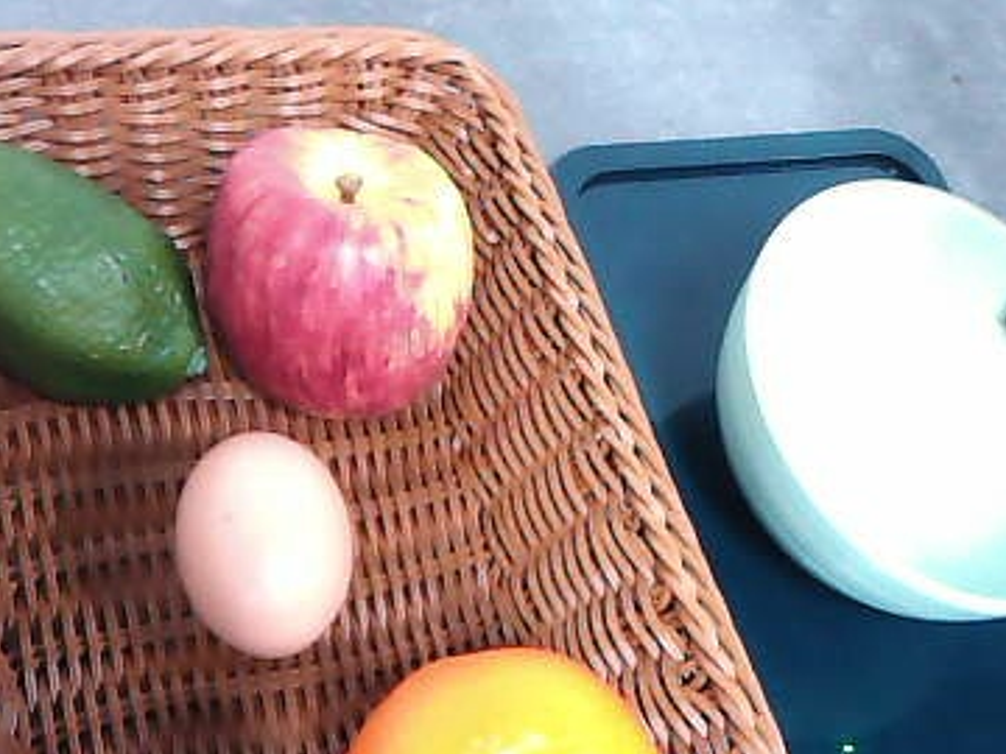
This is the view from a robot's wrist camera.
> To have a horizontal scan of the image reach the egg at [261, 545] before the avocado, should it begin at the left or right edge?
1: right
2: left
1
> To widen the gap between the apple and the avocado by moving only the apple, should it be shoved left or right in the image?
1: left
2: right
2
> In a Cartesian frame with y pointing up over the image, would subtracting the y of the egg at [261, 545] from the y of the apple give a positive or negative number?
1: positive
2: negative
1
